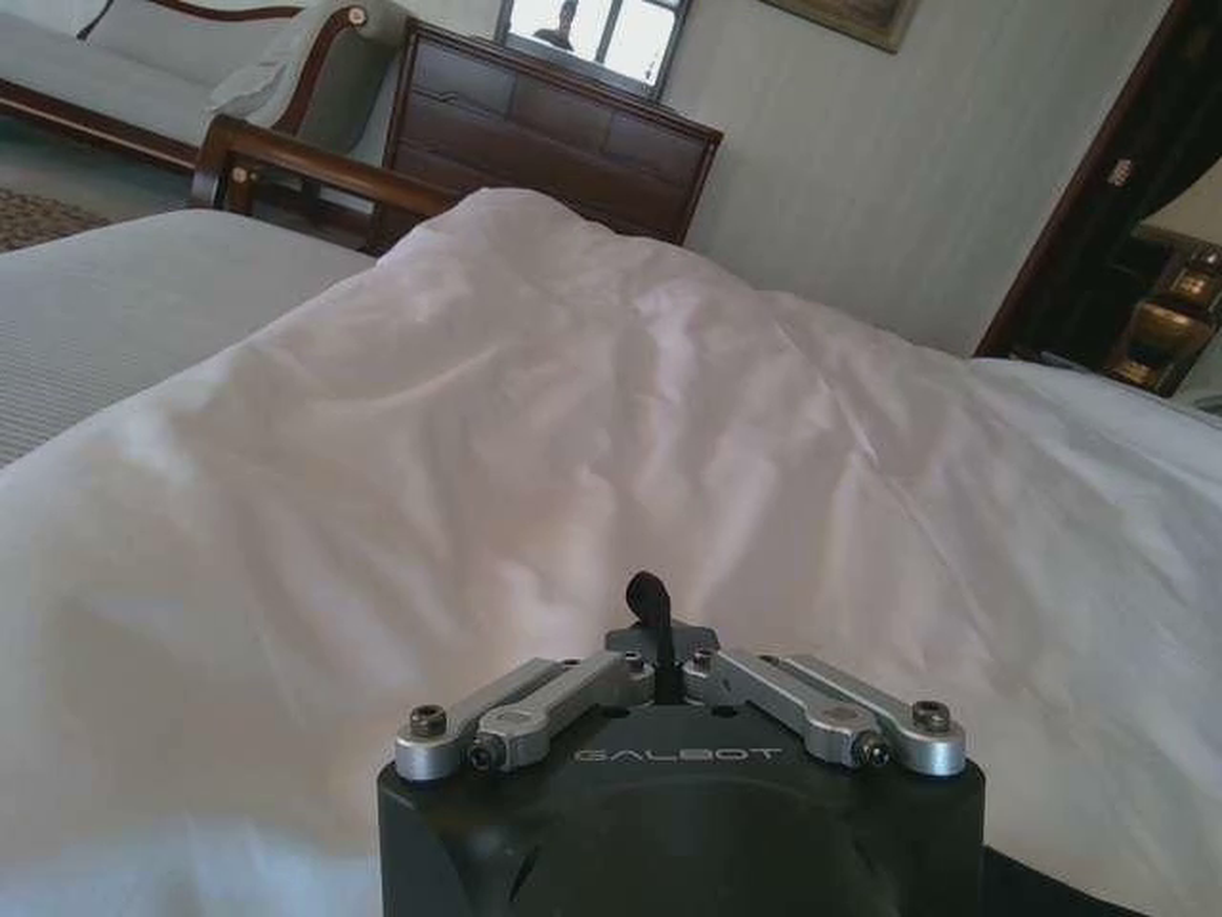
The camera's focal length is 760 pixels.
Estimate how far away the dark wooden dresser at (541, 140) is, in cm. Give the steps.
True span ≈ 113.4 cm
Edges: (398, 93), (699, 193)
Span in pixels = √((699 − 398)² + (193 − 93)²) = 317 px
Distance from the camera = focal length × true span ÷ span in pixels = 760 × 113.4 ÷ 317 = 271.9 cm
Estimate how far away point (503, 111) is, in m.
2.68
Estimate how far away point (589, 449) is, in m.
0.48
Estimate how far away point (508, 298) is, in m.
0.69
